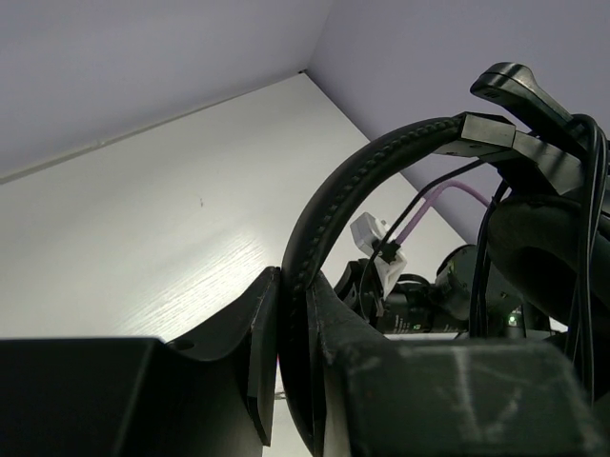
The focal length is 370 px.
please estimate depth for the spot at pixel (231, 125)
The depth is 80.4 cm.
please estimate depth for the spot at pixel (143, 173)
The depth is 68.1 cm.
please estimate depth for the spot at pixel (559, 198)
The depth is 15.0 cm.
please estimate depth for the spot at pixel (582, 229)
The depth is 13.9 cm.
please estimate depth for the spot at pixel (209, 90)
The depth is 78.2 cm.
